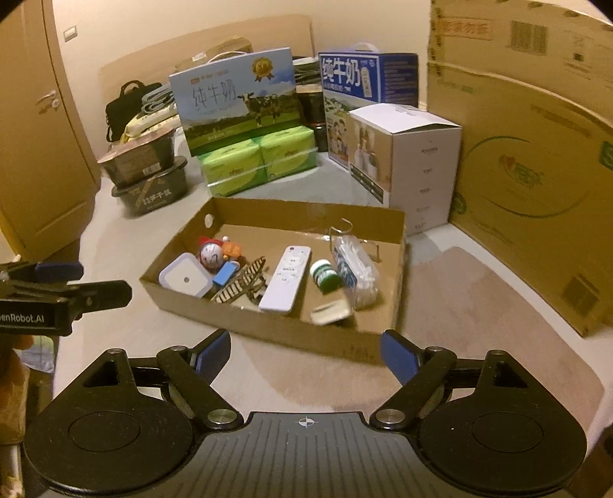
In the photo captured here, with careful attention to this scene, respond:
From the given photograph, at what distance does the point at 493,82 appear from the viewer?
10.22 inches

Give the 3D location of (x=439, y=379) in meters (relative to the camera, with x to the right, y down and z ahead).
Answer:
(0.038, 0.033, 0.071)

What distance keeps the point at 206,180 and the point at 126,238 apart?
0.751ft

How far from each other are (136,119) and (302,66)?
85.8 cm

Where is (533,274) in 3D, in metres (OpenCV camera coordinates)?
(0.336, 0.013, 0.326)

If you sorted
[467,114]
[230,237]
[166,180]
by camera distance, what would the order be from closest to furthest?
[467,114]
[230,237]
[166,180]

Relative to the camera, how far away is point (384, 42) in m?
1.015

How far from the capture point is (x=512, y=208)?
1.072ft

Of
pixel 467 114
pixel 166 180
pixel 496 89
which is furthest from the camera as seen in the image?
pixel 166 180

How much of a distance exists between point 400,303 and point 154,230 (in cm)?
51.0

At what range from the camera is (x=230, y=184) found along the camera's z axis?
0.596 meters

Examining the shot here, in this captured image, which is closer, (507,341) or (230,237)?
(507,341)

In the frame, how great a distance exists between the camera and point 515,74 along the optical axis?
223mm

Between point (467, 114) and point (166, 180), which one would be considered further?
point (166, 180)

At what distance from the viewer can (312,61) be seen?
4.049 ft

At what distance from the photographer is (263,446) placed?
0.160ft

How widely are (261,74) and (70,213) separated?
1728mm

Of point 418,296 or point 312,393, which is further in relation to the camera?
point 418,296

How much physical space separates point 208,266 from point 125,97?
4.677 ft

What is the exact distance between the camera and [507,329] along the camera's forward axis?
30.1cm

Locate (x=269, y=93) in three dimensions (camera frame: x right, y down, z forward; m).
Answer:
(-0.082, -0.386, 0.559)

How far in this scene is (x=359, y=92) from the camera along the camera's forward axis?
0.462m

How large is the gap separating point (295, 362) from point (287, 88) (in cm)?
57.3
